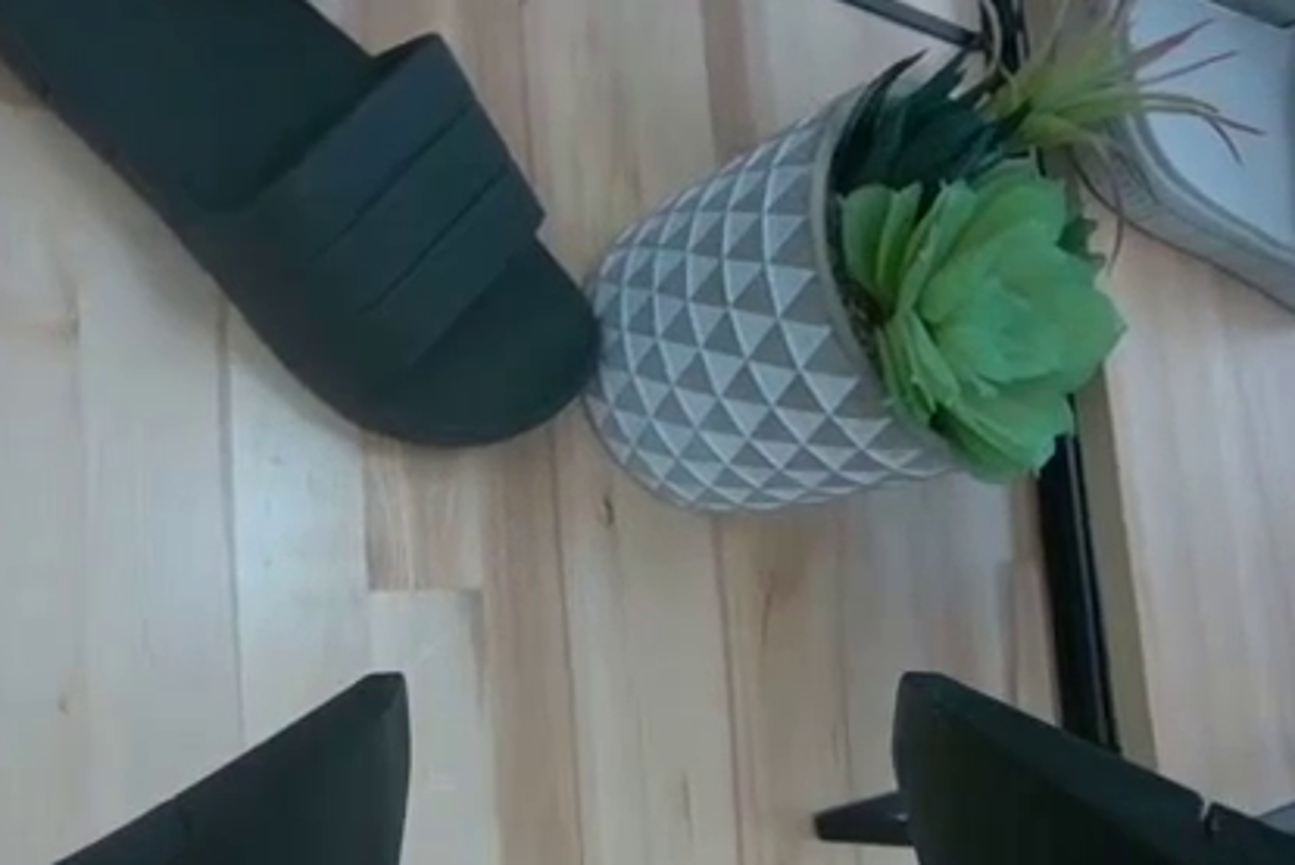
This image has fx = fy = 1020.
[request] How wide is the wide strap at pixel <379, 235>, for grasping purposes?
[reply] 6.5 cm
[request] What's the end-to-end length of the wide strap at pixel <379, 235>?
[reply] 9.6 cm
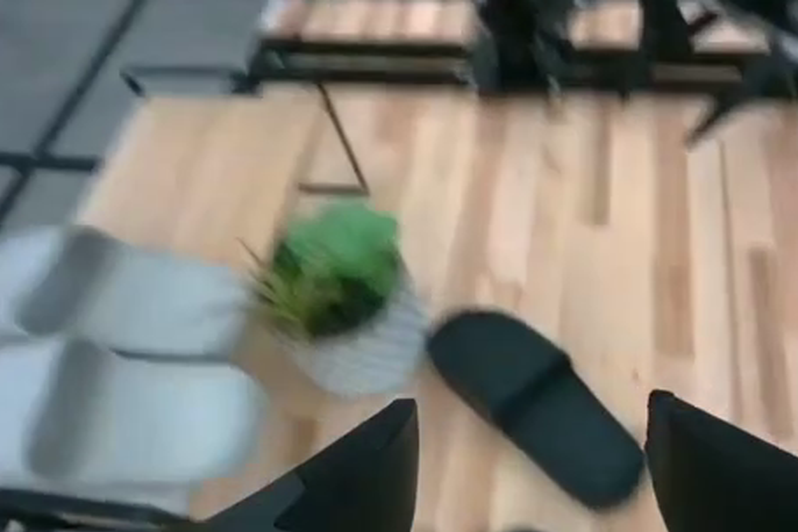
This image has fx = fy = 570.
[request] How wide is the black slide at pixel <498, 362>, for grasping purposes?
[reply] 8.7 cm
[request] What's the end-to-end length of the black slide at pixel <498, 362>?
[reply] 23.0 cm
